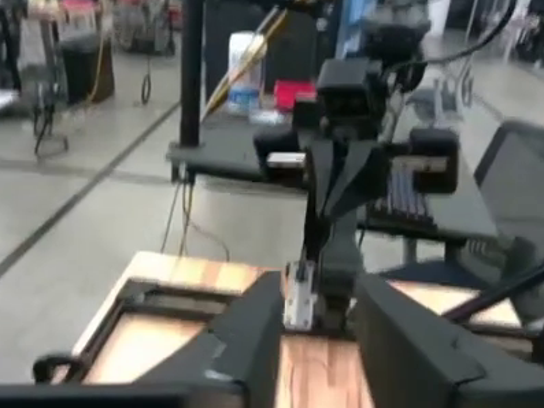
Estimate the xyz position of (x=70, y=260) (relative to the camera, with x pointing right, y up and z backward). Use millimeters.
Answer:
(-1003, -284, -2211)

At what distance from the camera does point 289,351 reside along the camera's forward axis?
2.361ft

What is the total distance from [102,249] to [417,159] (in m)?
2.19

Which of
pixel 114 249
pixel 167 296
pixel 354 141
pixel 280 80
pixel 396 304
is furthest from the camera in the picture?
pixel 114 249

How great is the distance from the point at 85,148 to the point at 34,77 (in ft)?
2.97

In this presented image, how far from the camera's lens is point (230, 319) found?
0.257ft

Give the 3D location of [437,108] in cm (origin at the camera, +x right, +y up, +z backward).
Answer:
(135.4, 77.6, -361.3)

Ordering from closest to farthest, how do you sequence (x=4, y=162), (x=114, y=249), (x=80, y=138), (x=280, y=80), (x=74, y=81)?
(x=280, y=80) → (x=114, y=249) → (x=4, y=162) → (x=80, y=138) → (x=74, y=81)

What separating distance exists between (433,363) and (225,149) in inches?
40.33

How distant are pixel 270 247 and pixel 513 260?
54.57 inches

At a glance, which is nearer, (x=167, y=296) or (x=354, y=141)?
(x=354, y=141)

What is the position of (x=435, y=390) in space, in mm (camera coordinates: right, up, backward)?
(23, -27, -62)

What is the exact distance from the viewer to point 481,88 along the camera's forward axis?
446.9cm

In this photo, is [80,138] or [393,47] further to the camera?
[80,138]

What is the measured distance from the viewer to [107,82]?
4.29 metres

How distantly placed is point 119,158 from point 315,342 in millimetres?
2863

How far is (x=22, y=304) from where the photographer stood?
6.322ft

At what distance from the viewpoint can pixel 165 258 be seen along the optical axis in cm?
91.8

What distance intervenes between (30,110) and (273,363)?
14.260 ft

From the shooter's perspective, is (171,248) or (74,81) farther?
(74,81)

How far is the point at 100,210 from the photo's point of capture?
2642mm

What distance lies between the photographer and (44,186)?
111.75 inches

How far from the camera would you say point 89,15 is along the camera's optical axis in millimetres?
3960
